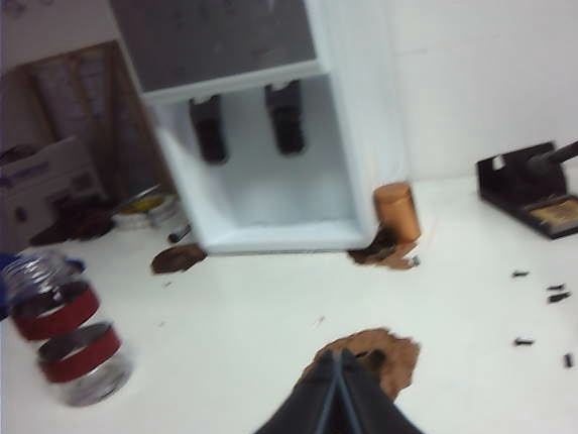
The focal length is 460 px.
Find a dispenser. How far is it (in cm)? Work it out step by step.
Location: (253, 206)
Endpoints: (155, 128), (402, 121)
Size in the image = √((402 - 155)² + (128 - 121)²) = 247 px
True size ≈ 34.3 cm
Distance from the camera = focal length × true size / size in the image = 460 × 34.3 / 247 = 63.9 cm
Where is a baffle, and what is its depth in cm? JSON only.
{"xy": [285, 116], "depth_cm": 50.0}
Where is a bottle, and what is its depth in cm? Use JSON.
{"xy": [66, 328], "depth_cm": 36.3}
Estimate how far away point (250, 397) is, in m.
0.358
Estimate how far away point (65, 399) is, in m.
0.388
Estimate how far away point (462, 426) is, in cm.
29.3
